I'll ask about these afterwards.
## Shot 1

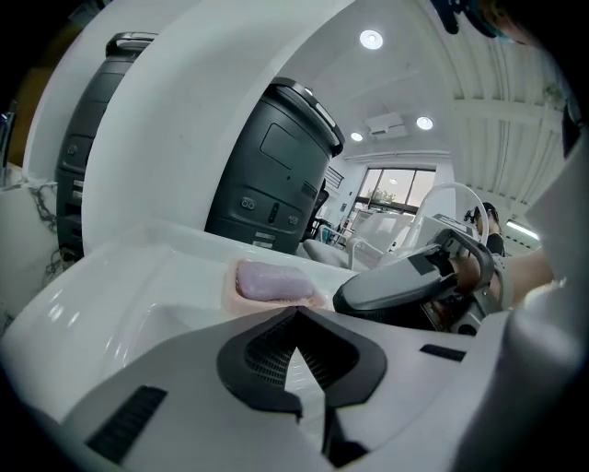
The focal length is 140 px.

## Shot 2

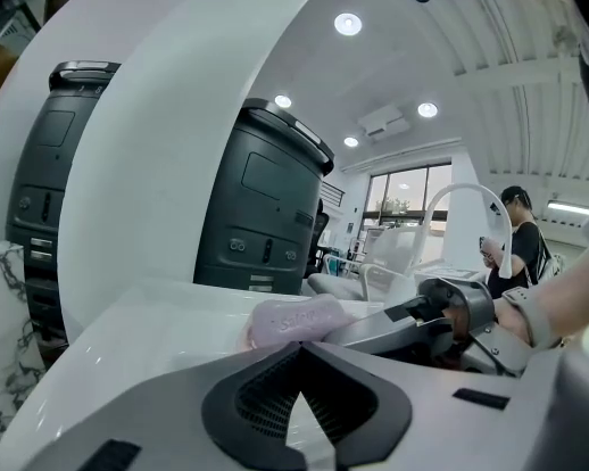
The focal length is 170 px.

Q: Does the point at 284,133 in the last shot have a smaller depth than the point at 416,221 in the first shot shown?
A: No
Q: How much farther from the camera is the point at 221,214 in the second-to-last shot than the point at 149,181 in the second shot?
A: 0.26 meters
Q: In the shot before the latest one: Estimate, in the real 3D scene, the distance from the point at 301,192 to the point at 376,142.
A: 6.63 meters
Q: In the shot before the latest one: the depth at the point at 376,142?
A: 4.75 meters
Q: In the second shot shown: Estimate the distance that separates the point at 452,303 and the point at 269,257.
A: 0.56 meters
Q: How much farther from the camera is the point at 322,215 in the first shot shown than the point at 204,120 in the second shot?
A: 6.57 meters
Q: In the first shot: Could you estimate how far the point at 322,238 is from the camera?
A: 1.25 meters
